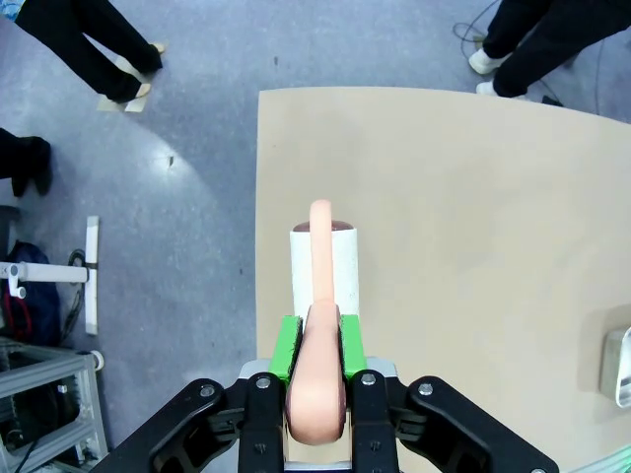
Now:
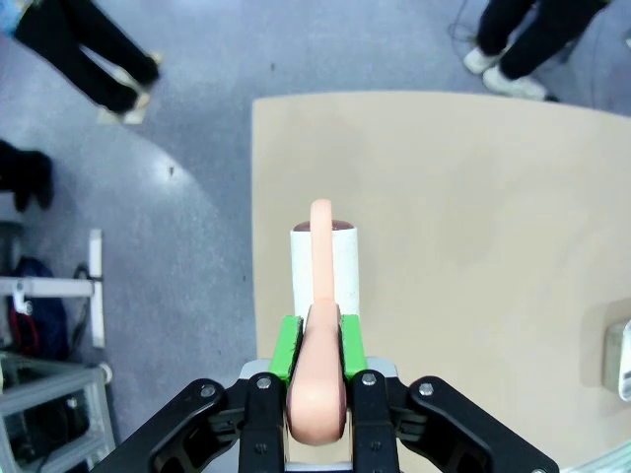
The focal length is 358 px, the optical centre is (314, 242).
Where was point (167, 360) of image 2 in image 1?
[160, 350]
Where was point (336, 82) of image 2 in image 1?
[339, 78]
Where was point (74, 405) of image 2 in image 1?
[64, 391]
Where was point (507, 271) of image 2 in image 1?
[504, 273]
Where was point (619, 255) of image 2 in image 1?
[616, 262]
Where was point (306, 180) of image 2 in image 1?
[307, 175]
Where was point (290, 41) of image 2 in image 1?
[295, 35]
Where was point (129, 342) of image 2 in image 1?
[123, 331]
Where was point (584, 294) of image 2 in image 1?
[579, 299]
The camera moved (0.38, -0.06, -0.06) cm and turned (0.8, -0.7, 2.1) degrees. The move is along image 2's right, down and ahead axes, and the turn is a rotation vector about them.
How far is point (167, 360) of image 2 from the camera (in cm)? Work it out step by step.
Match in image 1: (160, 350)
Lens distortion: too large to triangulate
Depth by eye ≈ 131.3 cm
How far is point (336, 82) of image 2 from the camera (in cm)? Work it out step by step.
Match in image 1: (339, 78)
Lens distortion: too large to triangulate
Depth by eye ≈ 138.4 cm
